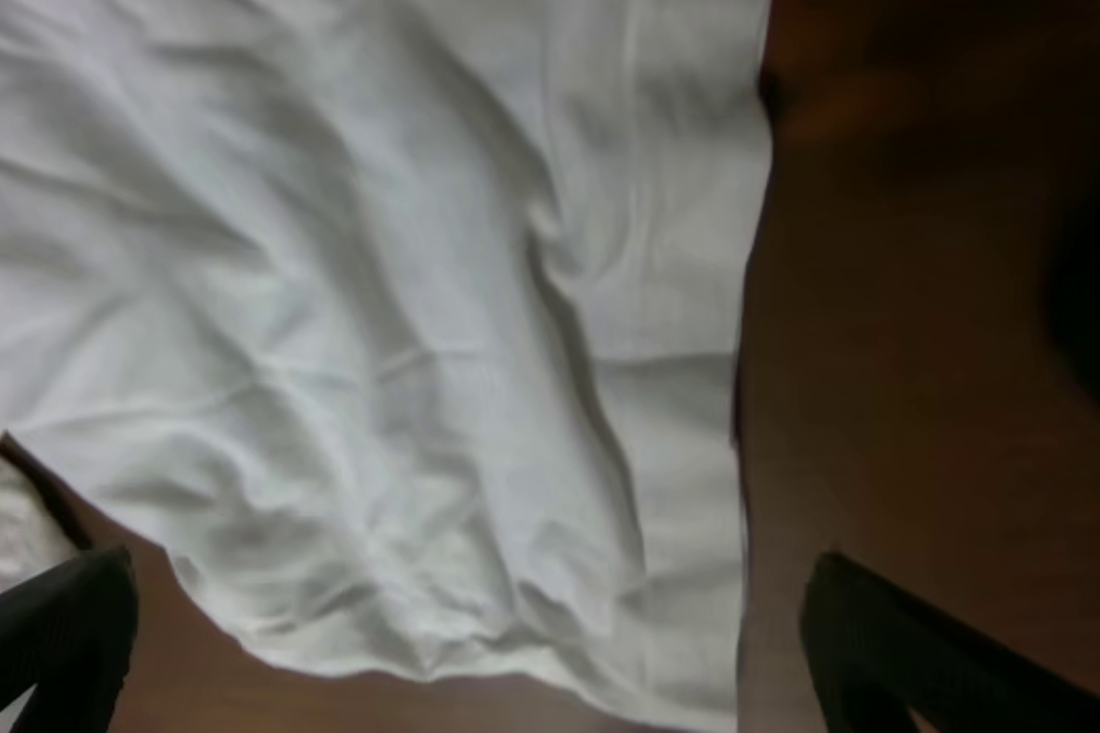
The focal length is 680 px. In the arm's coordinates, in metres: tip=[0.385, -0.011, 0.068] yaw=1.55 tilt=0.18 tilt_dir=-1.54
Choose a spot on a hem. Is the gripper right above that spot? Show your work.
Hem: at (501, 656)
Spot straight below the gripper: (528, 363)
Error right in the picture: about -0.005 m
Error up in the picture: about -0.103 m
Picture right, in the arm's axes = (cos(yaw), sin(yaw)) = (cos(1.55), sin(1.55)) = (0.021, 1.000)
Picture up, in the arm's axes = (-sin(yaw), cos(yaw)) = (-1.000, 0.021)
Move = error right * picture right + error up * picture up = -0.005 * (0.021, 1.000) + (-0.103) * (-1.000, 0.021) = (0.103, -0.007) m
Goal = tip + move = (0.385, -0.011) + (0.103, -0.007) = (0.488, -0.018) m
Length of the move = sqrt(0.103^2 + (-0.007)^2) = 0.103 m
Lined up (within 0.02 m)? 0.103 >= 0.02, so no
